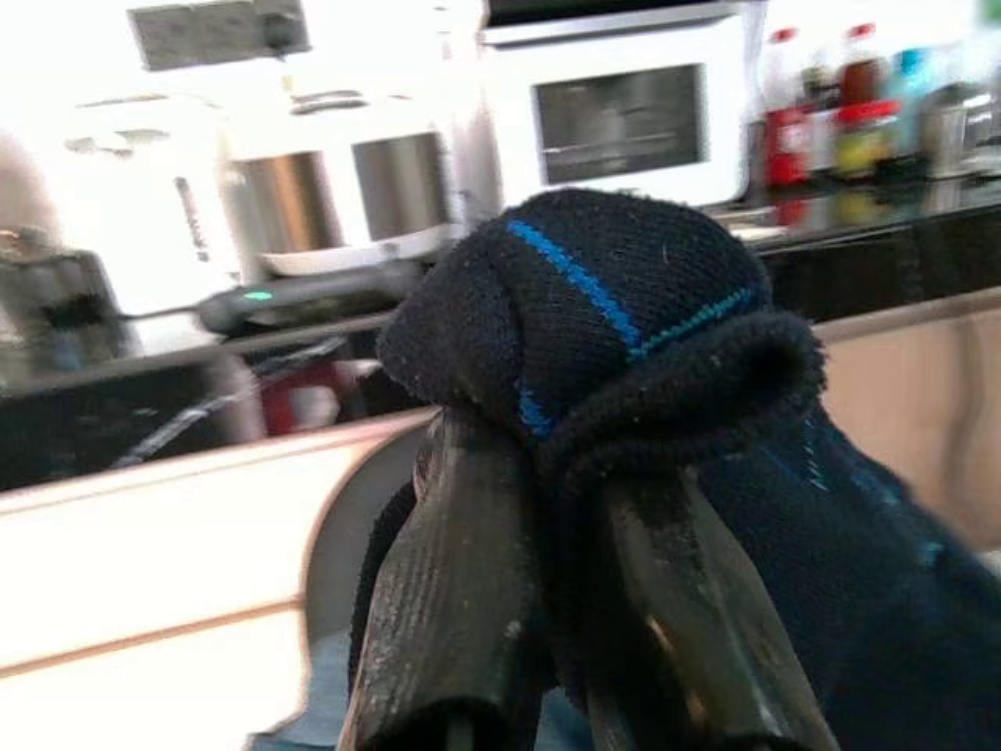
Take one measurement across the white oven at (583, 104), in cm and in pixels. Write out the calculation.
Actual size ≈ 30.9 cm
Endpoints: (489, 106), (744, 102)
Size in the image = √((744 − 489)² + (106 − 102)²) = 255 px
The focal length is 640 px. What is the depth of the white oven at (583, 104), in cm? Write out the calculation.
Depth = focal length × actual size ÷ size in the image = 640 × 30.9 ÷ 255 = 77.6 cm
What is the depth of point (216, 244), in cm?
72.3
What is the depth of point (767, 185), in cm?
102.1
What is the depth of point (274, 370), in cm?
53.2
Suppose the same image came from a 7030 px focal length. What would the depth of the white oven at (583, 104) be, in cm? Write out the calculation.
Depth = focal length × actual size ÷ size in the image = 7030 × 30.9 ÷ 255 = 851.9 cm
